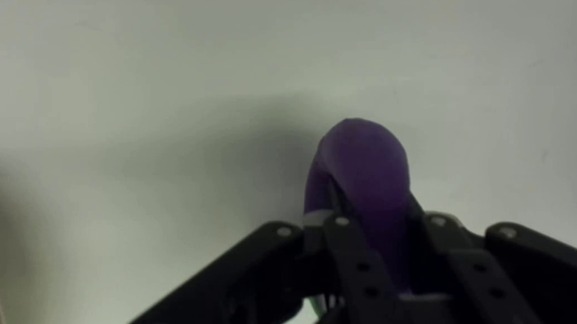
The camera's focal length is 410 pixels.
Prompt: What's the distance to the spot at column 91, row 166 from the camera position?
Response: It's 19.8 cm away.

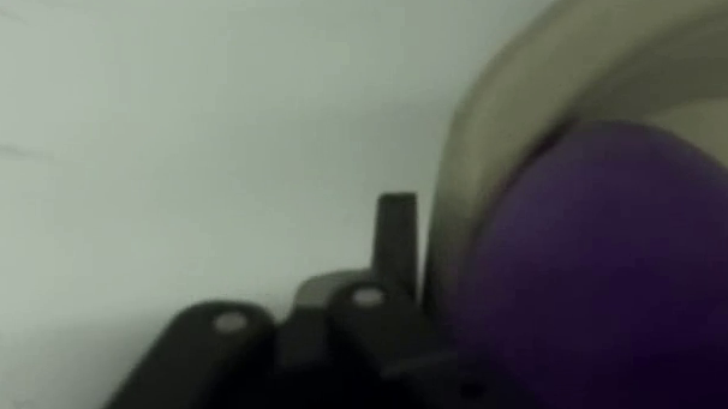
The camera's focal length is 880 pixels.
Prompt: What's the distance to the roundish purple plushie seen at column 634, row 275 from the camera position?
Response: It's 12.7 cm away.

